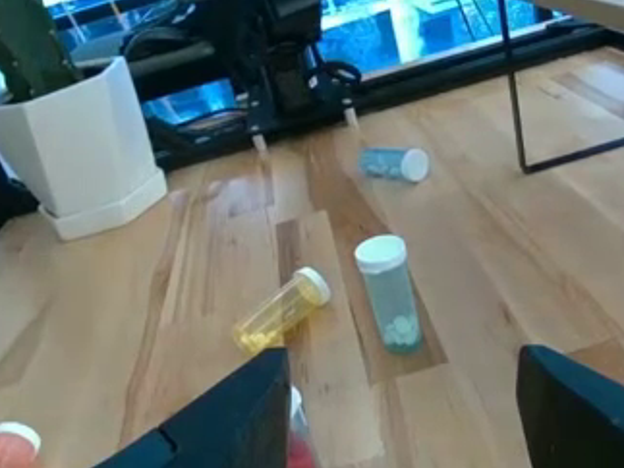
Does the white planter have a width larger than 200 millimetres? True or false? False
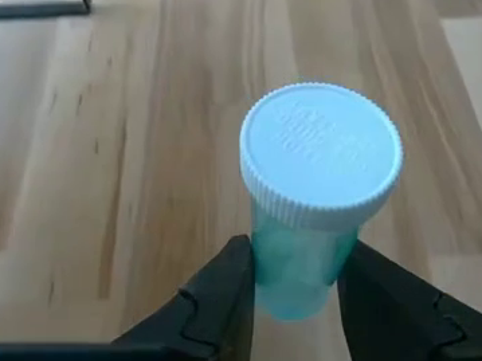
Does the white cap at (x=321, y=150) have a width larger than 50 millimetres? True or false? False
